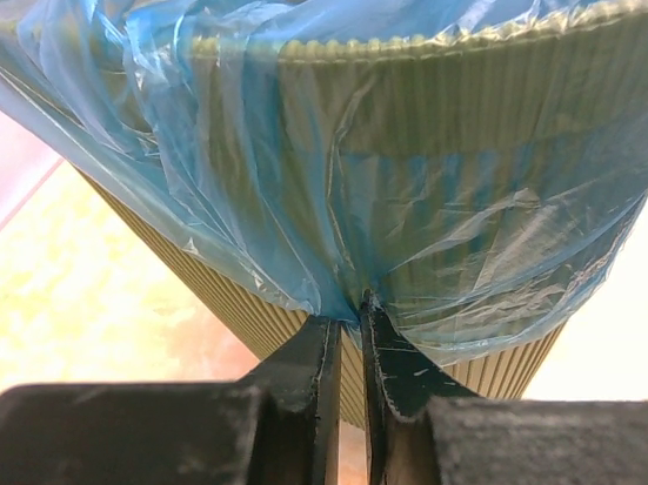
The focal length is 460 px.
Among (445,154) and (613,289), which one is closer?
(445,154)

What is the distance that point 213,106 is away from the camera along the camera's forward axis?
0.086 m

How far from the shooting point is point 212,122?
9.0cm

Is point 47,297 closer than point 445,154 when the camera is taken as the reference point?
No

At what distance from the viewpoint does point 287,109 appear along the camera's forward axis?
0.265ft

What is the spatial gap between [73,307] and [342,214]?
1.447 ft

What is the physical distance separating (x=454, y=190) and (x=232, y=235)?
59 millimetres

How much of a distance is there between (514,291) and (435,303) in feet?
0.081

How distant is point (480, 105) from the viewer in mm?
74

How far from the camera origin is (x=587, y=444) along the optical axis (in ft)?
0.099

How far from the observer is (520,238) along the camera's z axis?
0.349ft

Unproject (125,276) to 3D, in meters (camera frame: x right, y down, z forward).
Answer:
(-0.198, 0.034, 0.467)

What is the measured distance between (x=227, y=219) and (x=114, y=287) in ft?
1.294

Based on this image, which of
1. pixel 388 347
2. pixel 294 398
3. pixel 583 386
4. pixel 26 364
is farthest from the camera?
pixel 26 364

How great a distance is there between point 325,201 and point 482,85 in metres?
0.039

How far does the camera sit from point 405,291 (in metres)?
0.119

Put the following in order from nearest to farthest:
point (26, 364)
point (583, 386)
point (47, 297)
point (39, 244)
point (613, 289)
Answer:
point (583, 386), point (613, 289), point (26, 364), point (47, 297), point (39, 244)

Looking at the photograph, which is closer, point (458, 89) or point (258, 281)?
point (458, 89)

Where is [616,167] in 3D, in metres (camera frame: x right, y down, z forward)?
(0.064, -0.016, 0.096)

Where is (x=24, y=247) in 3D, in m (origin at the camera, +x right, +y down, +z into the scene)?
(-0.337, 0.005, 0.531)

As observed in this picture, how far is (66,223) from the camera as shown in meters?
0.542

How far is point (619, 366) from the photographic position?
0.309 metres

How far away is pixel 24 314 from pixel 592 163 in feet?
1.705
